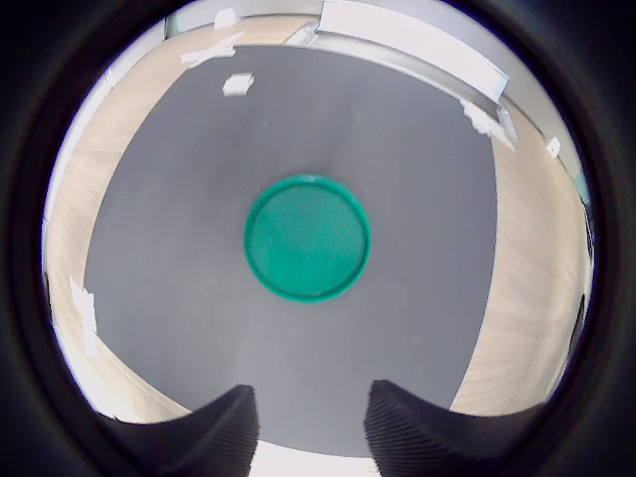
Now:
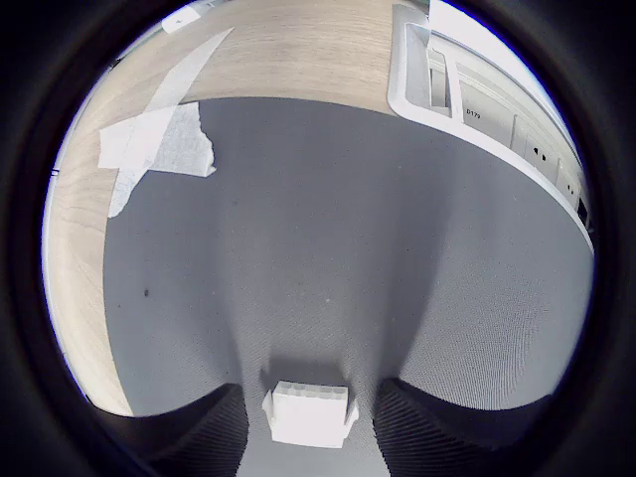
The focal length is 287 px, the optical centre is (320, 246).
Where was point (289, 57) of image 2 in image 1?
[259, 42]
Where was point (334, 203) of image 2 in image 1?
[259, 60]
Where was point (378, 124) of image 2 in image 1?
[274, 51]
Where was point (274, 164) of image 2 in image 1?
[248, 57]
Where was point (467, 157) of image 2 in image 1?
[297, 53]
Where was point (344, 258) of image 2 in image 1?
[258, 66]
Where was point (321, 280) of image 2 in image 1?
[251, 69]
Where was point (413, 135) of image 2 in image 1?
[283, 51]
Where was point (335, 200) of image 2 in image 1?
[259, 60]
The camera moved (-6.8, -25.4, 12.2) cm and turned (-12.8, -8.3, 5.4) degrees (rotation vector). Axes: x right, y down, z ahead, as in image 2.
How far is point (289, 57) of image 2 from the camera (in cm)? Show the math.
In image 1: (259, 42)
Lens distortion: too large to triangulate
Depth by eye ≈ 8.1 cm
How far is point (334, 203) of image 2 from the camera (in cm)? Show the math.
In image 1: (259, 60)
Lens distortion: too large to triangulate
Depth by eye ≈ 7.9 cm
